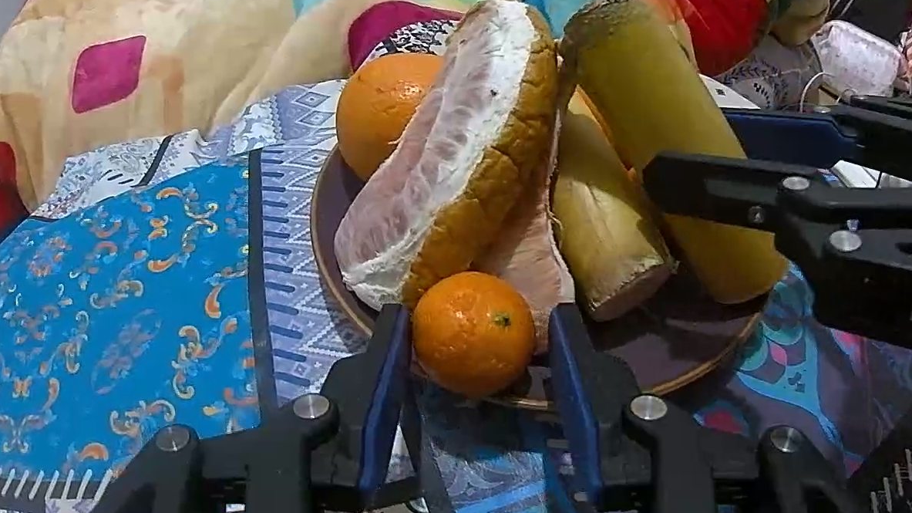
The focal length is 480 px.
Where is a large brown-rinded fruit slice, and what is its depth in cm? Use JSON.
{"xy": [435, 206], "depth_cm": 12.9}
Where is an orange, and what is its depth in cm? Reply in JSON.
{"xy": [473, 332], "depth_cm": 11.0}
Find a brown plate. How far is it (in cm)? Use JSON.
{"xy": [679, 335], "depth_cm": 14.9}
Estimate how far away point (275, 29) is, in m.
0.41
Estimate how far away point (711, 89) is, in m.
0.29
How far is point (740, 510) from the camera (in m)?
0.06
